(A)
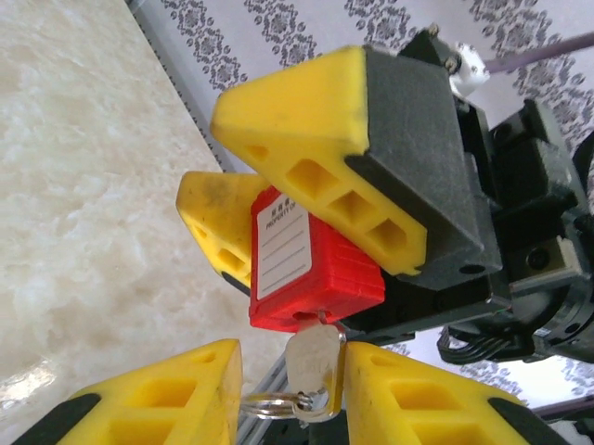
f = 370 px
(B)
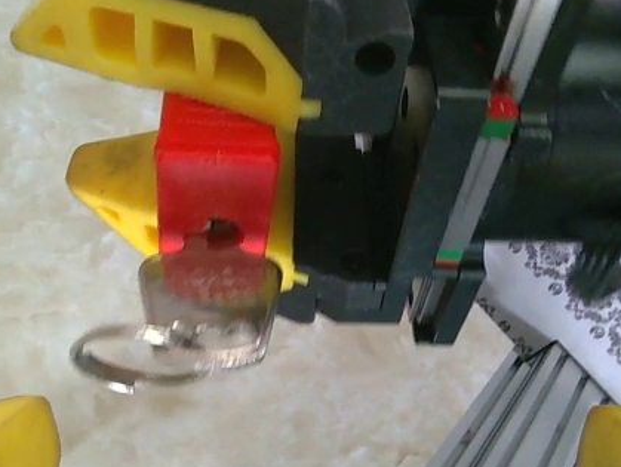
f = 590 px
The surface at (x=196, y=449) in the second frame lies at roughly 366 mm from the camera.
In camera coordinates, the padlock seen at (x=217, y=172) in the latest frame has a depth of 96 mm.
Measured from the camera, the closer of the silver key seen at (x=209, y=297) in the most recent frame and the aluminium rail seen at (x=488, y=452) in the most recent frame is the silver key.
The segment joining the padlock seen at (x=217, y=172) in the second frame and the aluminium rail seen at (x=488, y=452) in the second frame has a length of 465 mm.
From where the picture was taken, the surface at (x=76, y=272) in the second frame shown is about 399 mm away.
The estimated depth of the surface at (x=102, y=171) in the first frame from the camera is 430 mm.
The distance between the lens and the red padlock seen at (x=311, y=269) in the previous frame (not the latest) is 91 mm.
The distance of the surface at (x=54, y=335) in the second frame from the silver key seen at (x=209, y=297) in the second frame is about 311 mm.
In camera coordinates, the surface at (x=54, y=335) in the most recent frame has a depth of 365 mm.
